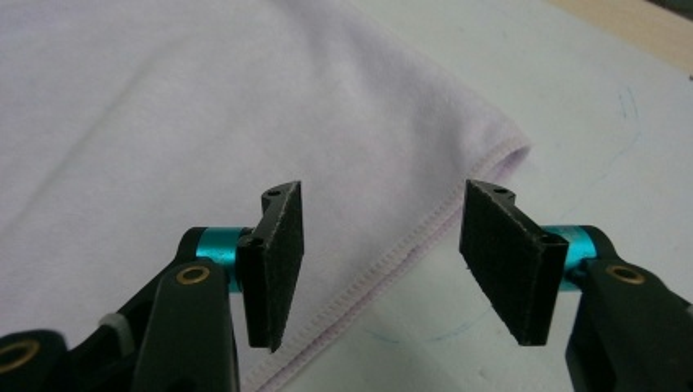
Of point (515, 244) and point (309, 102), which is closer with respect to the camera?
point (515, 244)

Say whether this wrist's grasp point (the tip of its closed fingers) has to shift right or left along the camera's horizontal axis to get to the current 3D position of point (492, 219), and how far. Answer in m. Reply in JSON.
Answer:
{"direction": "right", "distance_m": 0.027}

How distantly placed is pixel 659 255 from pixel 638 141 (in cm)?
5.8

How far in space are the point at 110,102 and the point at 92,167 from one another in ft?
0.126

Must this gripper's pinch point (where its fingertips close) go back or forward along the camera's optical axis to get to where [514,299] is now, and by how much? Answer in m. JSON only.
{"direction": "back", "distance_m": 0.036}

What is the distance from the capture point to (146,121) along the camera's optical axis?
18.0 cm

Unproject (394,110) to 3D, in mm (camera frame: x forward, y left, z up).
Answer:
(180, -25, 44)

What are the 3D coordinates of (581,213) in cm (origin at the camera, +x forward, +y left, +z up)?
(15.3, -10.2, -0.7)

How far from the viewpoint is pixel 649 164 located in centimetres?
16.2

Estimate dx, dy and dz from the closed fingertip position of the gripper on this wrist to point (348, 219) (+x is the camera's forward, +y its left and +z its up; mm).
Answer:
(42, 7, -2)

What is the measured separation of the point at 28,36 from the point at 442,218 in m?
0.261

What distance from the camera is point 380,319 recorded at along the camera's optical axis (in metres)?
0.135

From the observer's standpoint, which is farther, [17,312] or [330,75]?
[330,75]

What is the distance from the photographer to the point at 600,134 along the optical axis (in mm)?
171

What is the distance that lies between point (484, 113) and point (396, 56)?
60mm

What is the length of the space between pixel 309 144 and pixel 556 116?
0.406ft

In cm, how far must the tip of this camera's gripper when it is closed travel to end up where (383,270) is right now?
3.9

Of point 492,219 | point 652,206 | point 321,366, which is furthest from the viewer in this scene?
point 652,206

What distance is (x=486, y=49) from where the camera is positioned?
0.652 feet

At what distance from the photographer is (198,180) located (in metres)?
0.166

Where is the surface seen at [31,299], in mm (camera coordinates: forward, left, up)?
(144, 128, -42)

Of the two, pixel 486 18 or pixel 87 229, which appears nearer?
pixel 87 229

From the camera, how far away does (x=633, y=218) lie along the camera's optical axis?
15.1 cm

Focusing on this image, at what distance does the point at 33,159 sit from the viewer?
17.1 centimetres

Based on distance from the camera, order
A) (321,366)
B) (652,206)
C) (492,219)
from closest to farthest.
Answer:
(492,219), (321,366), (652,206)

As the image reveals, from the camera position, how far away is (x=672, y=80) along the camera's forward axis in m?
0.184
